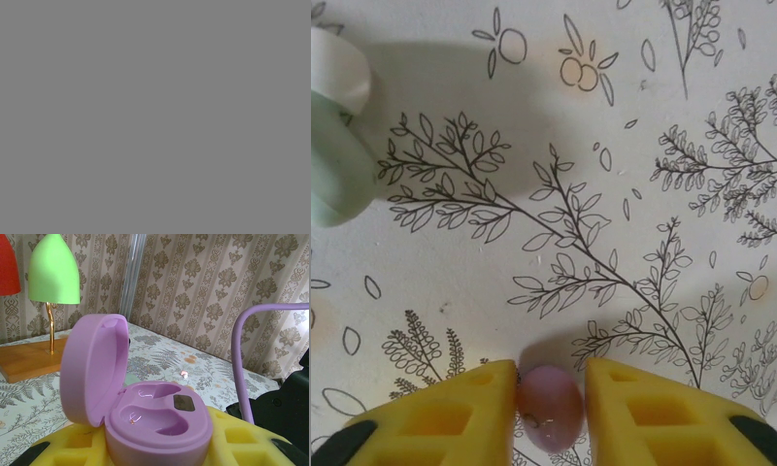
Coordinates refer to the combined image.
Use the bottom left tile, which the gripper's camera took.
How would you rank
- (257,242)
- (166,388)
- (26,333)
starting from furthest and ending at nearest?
(257,242) → (26,333) → (166,388)

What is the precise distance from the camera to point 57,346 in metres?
0.483

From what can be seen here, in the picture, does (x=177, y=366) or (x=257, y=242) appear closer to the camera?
(x=177, y=366)

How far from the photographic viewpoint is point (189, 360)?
0.657 metres

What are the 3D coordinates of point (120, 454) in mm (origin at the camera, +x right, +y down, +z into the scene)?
(-11, 32, 57)

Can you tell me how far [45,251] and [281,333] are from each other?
2.443ft

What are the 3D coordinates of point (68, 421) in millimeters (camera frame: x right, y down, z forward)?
(-145, 118, 309)

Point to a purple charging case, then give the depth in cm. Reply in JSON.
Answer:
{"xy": [160, 420], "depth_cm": 7.2}

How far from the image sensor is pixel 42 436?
274 mm

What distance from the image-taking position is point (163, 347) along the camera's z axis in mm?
705

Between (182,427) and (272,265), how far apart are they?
760 mm

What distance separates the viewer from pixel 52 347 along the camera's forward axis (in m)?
0.450

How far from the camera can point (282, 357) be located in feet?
2.287

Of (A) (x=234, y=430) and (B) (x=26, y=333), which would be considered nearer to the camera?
(A) (x=234, y=430)

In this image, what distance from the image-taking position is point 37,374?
1.268 feet

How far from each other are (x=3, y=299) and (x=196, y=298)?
62.8 cm

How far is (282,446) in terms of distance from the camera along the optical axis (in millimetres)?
57

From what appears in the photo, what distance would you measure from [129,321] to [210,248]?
0.478 metres
